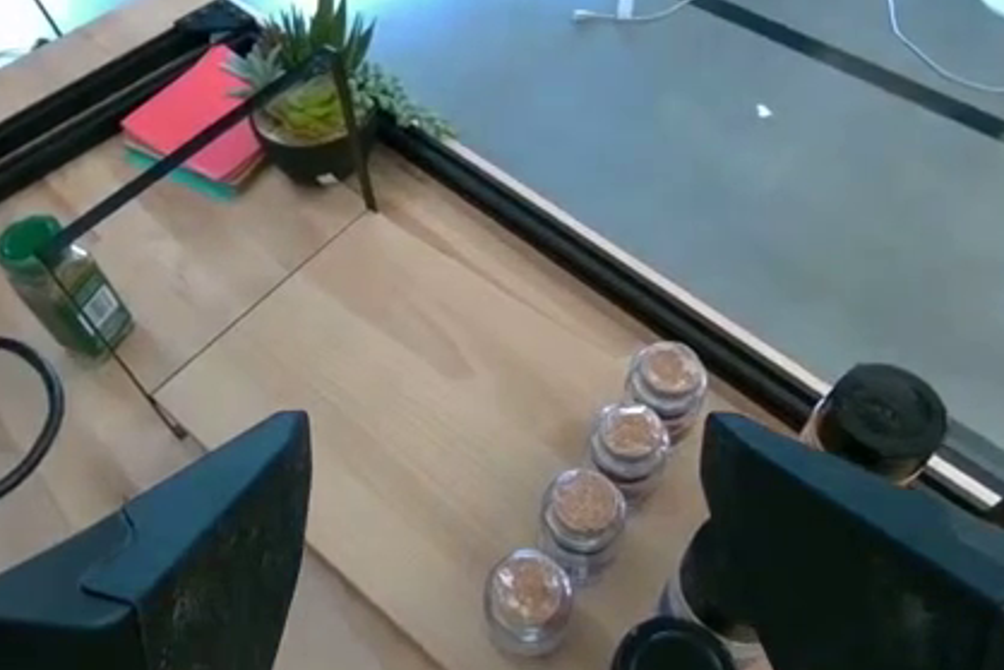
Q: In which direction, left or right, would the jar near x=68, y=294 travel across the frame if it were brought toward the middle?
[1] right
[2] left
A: [1] right
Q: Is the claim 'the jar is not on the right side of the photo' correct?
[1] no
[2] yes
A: [2] yes
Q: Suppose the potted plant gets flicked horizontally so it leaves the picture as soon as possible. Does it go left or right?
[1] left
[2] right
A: [1] left
